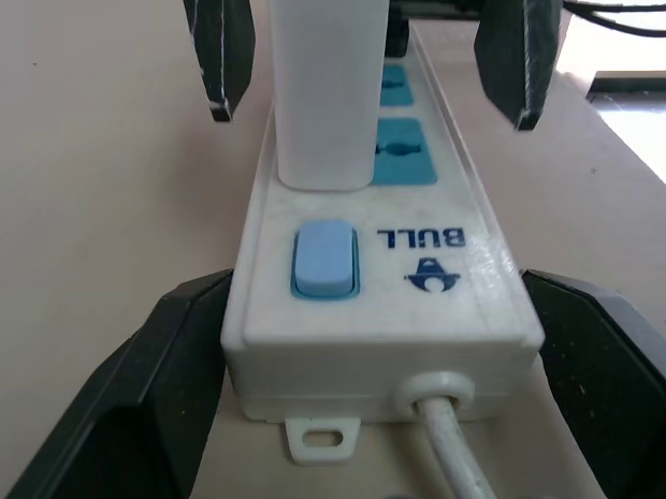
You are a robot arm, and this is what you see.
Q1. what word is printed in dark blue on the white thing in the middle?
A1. bull, upside down

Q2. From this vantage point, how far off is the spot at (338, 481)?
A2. about 3.6 inches

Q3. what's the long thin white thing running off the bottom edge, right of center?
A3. a power cord

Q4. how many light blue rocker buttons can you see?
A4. there's just one light blue button.

